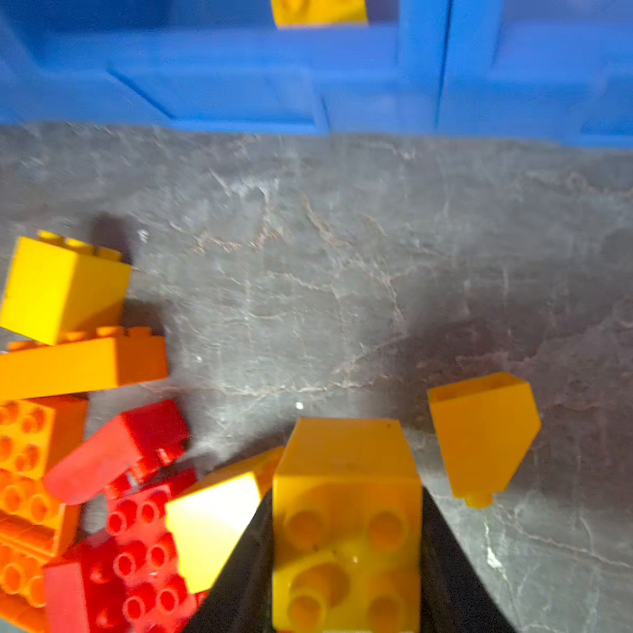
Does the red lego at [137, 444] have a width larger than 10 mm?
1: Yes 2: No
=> 1
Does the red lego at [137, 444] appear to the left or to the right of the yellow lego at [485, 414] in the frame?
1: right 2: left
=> 2
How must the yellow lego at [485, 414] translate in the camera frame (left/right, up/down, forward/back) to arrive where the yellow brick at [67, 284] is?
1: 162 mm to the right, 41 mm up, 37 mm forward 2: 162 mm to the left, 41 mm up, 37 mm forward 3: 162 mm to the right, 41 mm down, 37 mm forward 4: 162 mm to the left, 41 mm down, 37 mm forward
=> 2
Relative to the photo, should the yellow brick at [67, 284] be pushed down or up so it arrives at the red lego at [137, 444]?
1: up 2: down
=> 2
